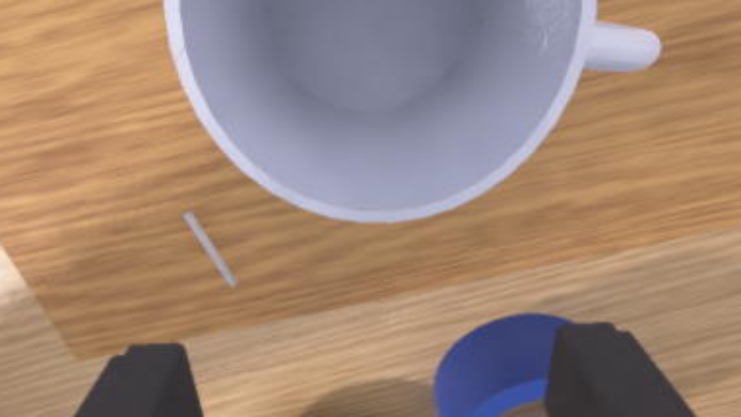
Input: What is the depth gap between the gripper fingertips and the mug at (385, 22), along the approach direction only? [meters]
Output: That'd be 0.147 meters.
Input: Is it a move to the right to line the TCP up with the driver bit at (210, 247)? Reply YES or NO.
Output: NO
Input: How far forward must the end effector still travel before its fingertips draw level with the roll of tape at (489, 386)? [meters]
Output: 0.109 meters.
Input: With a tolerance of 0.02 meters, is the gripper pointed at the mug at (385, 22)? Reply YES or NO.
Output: NO
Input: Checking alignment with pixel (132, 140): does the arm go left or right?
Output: Left, I think.
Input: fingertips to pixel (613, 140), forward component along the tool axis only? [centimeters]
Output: Something like 15.1 centimeters.
